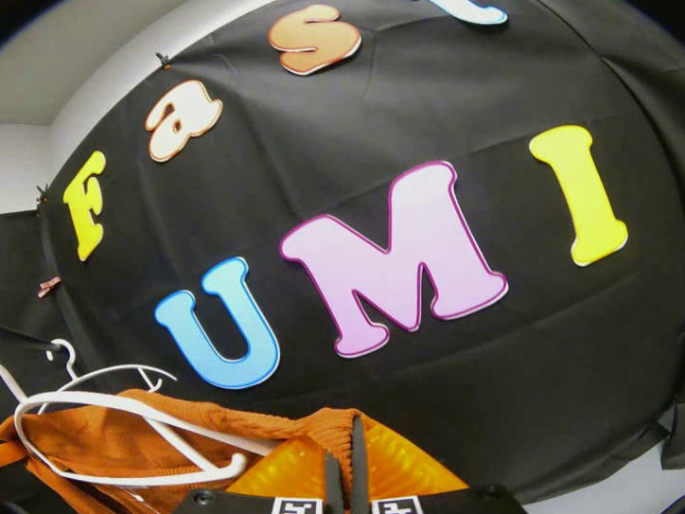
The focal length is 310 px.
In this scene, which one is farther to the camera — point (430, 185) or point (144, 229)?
point (144, 229)

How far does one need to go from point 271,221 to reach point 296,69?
39.1 centimetres

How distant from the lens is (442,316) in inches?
19.61

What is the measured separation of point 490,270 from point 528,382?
0.898ft

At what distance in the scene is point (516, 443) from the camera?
0.474m

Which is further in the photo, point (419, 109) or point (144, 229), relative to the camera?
point (144, 229)

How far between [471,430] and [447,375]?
17.6 cm

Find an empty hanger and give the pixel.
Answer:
(114, 373)

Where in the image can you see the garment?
(105, 443)

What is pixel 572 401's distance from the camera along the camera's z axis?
440mm

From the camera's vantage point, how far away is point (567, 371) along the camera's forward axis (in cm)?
44.4

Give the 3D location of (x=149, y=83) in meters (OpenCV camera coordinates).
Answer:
(-0.579, -0.612, 0.631)

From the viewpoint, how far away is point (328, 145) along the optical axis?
0.535 m

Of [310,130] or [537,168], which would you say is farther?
[310,130]

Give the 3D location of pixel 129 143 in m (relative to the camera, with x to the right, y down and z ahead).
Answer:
(-0.600, -0.381, 0.648)

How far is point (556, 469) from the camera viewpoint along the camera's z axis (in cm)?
44.5

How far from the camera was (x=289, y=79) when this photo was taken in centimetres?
54.8

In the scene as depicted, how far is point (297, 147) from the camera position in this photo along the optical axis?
1.801 ft

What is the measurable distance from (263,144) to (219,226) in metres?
0.211
